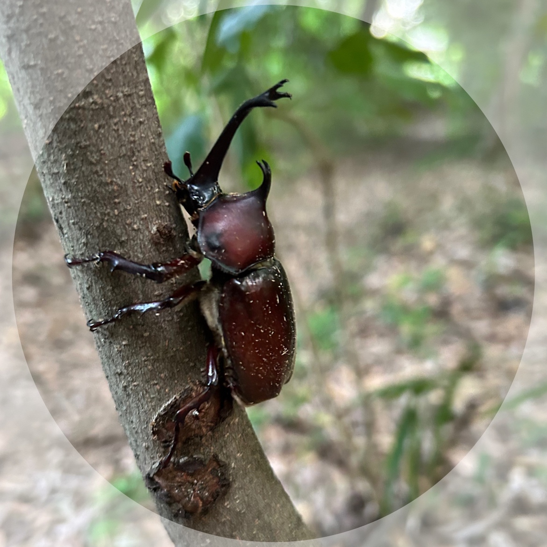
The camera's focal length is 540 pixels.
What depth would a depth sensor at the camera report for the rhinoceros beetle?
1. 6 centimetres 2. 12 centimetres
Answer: 2
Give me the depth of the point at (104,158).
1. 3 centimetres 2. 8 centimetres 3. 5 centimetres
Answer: 2
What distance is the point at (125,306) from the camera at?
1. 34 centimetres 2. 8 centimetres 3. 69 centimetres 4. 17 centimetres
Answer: 2
